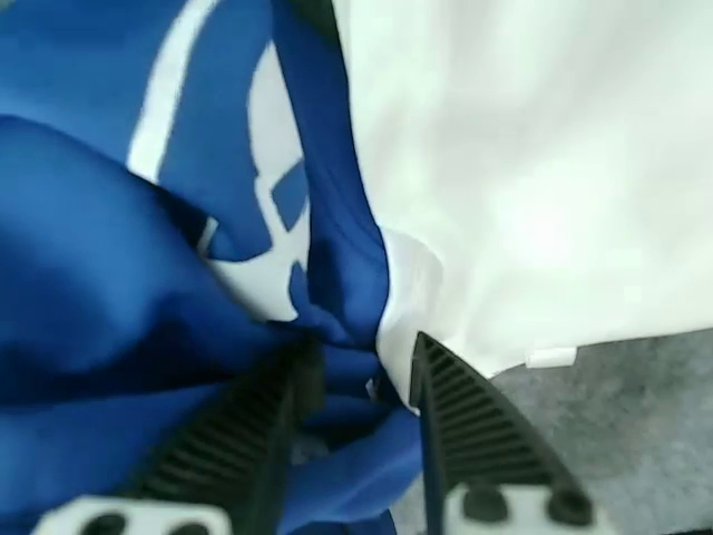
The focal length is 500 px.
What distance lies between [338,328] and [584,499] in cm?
7.1

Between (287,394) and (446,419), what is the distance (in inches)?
1.36

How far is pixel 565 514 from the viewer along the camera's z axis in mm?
76

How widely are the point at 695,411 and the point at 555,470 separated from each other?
0.573ft

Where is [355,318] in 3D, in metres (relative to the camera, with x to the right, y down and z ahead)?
(0.000, 0.013, 0.135)

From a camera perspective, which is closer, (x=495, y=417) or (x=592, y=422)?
(x=495, y=417)

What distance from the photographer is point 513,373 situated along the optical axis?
0.190 m

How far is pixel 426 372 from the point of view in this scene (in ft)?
0.377

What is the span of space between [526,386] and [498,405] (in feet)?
0.332

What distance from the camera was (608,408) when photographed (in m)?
0.208

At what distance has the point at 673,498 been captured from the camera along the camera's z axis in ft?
0.837

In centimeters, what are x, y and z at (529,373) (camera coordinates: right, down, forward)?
(6.6, 3.9, 19.1)

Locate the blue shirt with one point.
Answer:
(135, 223)

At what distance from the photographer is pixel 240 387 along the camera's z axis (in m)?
0.108

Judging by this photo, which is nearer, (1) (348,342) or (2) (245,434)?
(2) (245,434)

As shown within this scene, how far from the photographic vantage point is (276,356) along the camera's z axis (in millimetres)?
121

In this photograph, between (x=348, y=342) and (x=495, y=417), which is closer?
(x=495, y=417)

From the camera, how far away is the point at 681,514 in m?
0.265
